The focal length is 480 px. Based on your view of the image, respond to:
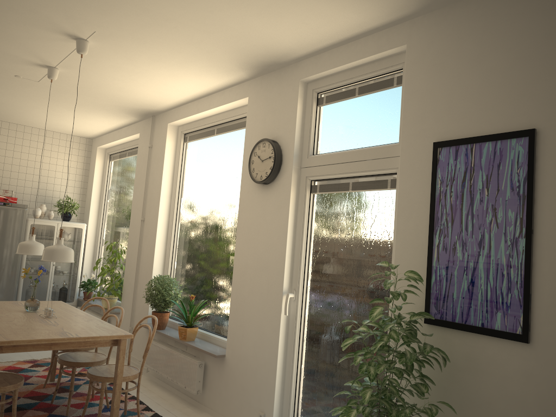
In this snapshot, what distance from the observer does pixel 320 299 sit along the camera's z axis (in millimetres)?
3417

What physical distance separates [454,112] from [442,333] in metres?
1.19

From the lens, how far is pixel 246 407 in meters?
3.73

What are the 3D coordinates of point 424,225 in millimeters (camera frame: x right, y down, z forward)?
(823, 113, 2697)

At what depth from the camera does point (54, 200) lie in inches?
278

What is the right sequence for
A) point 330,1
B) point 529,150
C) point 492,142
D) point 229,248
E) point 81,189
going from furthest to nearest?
point 81,189
point 229,248
point 330,1
point 492,142
point 529,150

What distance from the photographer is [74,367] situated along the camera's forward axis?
3829 mm

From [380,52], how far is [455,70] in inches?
23.7

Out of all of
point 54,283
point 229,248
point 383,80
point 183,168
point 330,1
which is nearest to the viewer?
point 330,1

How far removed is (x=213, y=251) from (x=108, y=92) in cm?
196

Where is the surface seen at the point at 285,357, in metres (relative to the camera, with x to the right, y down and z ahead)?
(0.05, 1.13, 3.56)

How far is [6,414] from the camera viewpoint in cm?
370

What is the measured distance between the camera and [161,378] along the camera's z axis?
483 centimetres

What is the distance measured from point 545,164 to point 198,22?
227 cm

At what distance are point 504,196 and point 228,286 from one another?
2717mm

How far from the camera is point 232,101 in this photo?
4423mm

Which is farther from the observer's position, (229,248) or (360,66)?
(229,248)

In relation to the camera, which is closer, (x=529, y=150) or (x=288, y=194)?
(x=529, y=150)

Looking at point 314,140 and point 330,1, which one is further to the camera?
point 314,140

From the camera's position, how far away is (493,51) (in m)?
2.50

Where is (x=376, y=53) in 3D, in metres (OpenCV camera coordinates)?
(0.64, -0.98, 3.13)

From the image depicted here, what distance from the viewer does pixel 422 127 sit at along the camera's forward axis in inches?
110

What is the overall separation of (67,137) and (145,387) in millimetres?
4177
